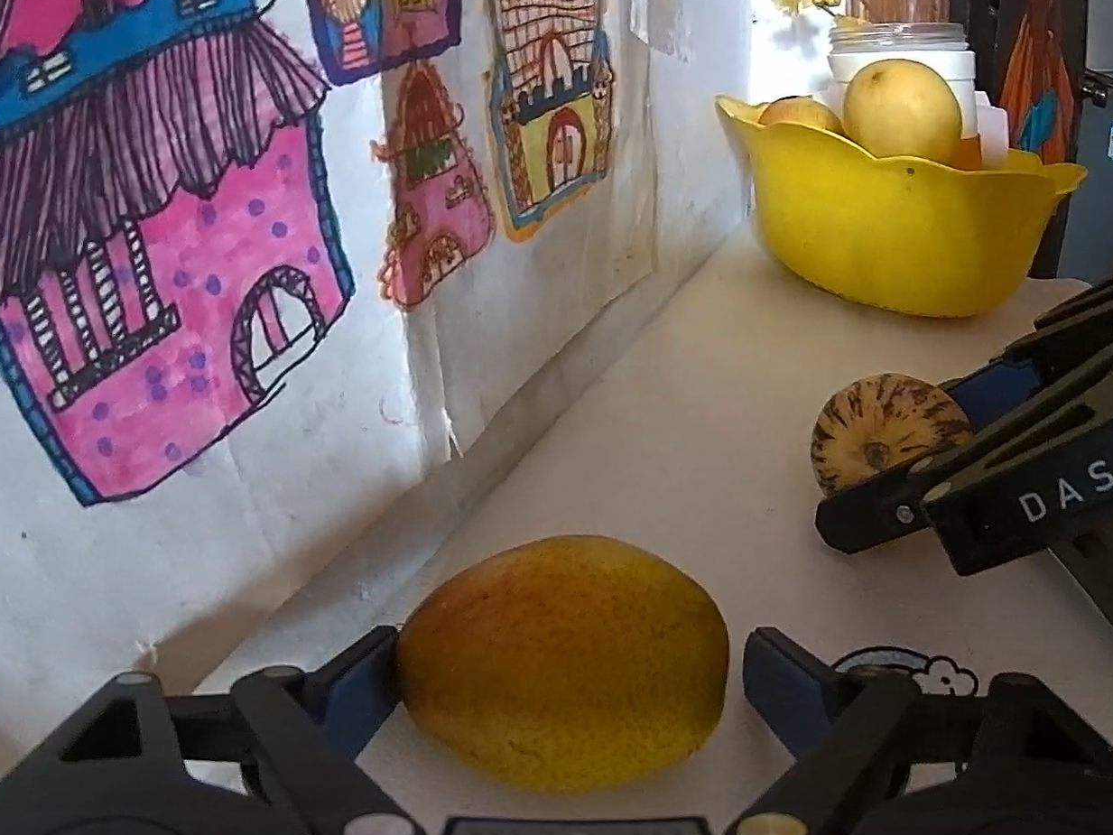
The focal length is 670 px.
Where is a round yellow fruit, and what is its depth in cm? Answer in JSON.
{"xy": [570, 662], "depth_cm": 11.1}
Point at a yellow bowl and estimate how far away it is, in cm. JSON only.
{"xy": [922, 238], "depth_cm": 27.3}
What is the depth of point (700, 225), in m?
0.36
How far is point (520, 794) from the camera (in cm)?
13.6
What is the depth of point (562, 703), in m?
0.11
